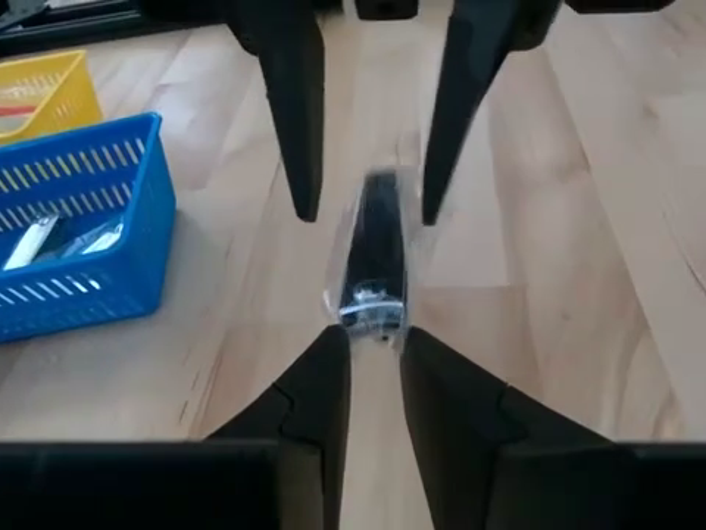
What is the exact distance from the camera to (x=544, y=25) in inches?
5.85

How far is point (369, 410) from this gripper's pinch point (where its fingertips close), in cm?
9.0

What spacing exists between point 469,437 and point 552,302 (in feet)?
0.540

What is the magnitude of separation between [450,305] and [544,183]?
0.097m

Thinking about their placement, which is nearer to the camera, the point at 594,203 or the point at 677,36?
the point at 594,203

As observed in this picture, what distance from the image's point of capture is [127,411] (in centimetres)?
20.7

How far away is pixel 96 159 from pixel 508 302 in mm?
244

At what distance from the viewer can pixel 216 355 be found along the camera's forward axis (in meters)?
0.219

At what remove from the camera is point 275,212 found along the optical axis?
28.0 centimetres

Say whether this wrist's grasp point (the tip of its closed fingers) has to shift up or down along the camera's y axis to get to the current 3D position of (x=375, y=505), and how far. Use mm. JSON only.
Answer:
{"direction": "down", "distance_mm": 65}

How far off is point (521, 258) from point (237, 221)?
0.158 metres

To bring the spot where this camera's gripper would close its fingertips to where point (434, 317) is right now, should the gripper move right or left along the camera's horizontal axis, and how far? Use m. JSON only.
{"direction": "right", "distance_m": 0.031}

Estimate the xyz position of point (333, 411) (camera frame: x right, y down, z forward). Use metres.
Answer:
(-0.003, 0.022, 0.071)

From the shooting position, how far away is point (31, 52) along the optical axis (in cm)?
53.0

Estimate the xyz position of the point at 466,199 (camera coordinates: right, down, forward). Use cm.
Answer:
(6.2, -3.6, 26.4)

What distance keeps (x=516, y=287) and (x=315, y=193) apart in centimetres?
12.6

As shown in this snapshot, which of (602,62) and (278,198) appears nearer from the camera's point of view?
(278,198)

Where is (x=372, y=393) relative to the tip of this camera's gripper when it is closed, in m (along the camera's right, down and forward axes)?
(0.003, 0.033, 0.086)

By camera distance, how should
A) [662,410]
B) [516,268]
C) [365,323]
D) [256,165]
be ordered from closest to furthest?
1. [365,323]
2. [662,410]
3. [516,268]
4. [256,165]

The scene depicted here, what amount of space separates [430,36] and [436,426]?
389mm

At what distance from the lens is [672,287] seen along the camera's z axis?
0.209 meters

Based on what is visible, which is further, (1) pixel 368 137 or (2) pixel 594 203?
(1) pixel 368 137

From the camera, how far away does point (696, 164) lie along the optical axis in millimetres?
256

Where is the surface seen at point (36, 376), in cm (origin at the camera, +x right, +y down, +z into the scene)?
(-15.7, 5.5, 22.7)

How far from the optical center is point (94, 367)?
0.738 feet

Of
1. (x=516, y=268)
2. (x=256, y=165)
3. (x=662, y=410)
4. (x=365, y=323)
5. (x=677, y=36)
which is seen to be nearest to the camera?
(x=365, y=323)

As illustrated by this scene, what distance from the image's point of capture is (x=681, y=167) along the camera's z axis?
0.256 m
